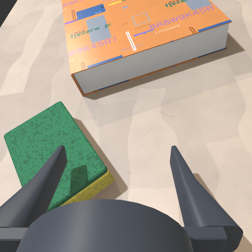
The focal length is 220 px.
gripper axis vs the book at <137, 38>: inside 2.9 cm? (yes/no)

No

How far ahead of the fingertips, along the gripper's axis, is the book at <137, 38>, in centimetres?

About 11.7 cm

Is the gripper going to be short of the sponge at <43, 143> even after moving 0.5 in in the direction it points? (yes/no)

Yes

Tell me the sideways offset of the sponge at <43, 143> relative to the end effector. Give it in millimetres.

Left by 63 mm

